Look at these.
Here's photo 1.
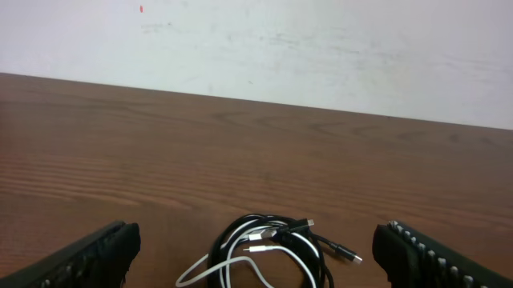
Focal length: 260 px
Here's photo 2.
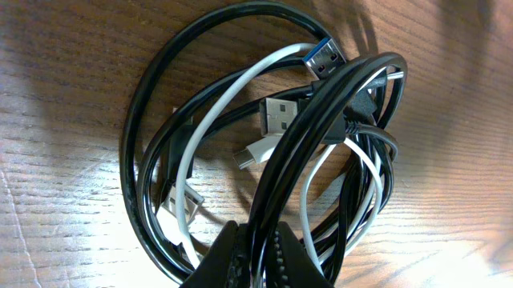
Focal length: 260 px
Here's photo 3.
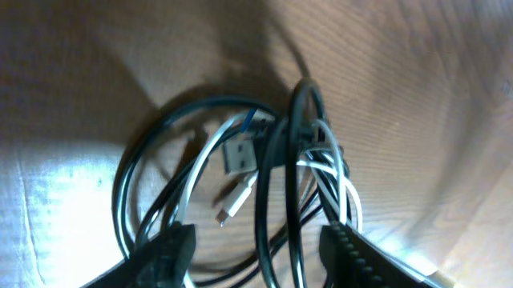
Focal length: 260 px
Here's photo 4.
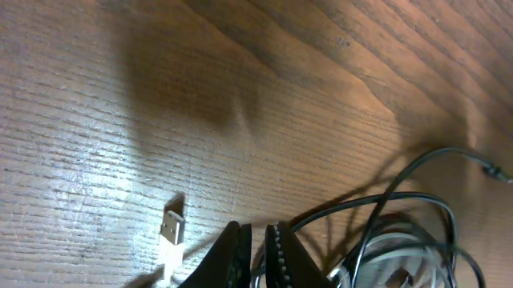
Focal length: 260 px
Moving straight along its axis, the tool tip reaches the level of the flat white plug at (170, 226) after 3.0 centimetres.
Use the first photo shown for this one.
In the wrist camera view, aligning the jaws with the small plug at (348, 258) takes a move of 9.6 centimetres to the right and 15.5 centimetres down.
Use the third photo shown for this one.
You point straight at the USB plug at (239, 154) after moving 0.9 centimetres to the left and 1.0 centimetres up.
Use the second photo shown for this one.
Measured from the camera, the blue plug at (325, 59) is 10.7 centimetres away.
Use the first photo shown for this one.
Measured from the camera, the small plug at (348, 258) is 27.2 centimetres away.
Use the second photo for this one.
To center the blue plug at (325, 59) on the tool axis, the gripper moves 2.9 centimetres to the right and 5.7 centimetres up.
